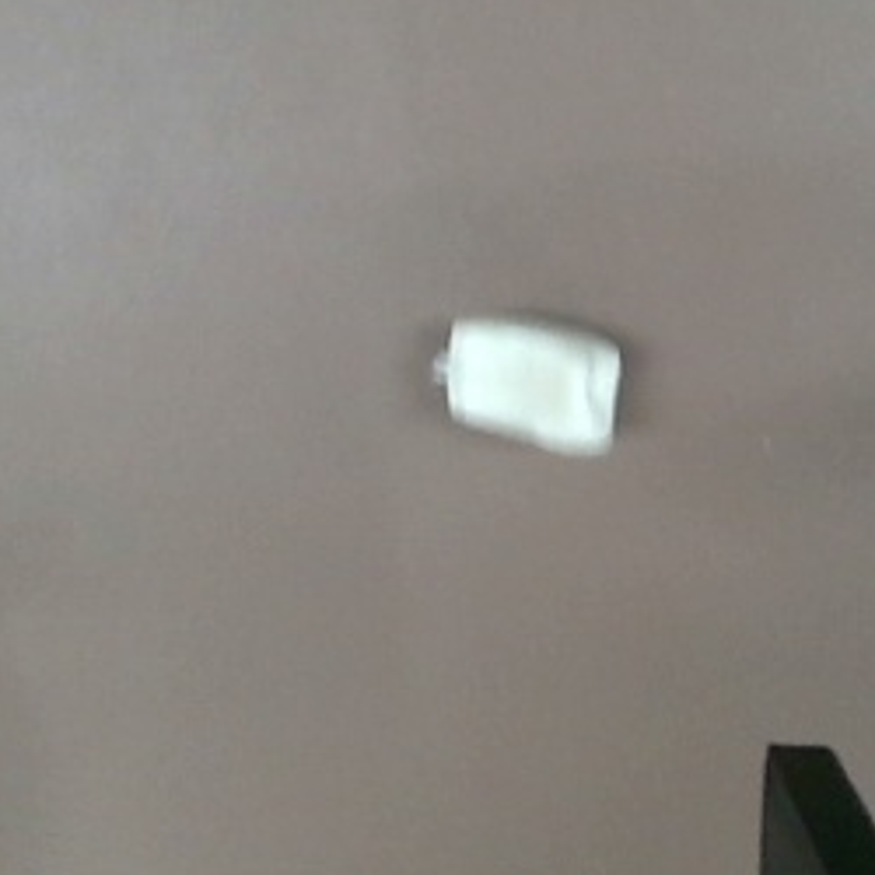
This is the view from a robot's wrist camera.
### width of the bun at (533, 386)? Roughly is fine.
0.04m.

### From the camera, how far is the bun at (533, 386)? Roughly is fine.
0.48m.

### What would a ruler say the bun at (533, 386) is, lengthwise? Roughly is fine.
0.07m.

